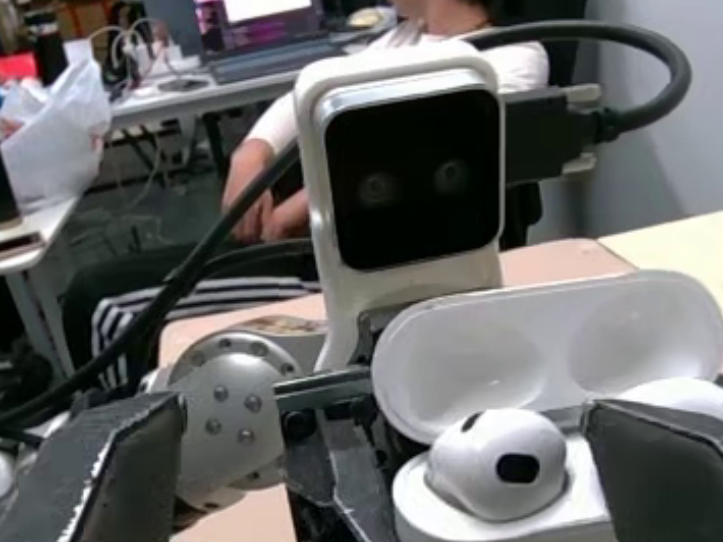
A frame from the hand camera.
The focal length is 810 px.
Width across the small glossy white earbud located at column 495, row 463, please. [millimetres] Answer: 20 mm
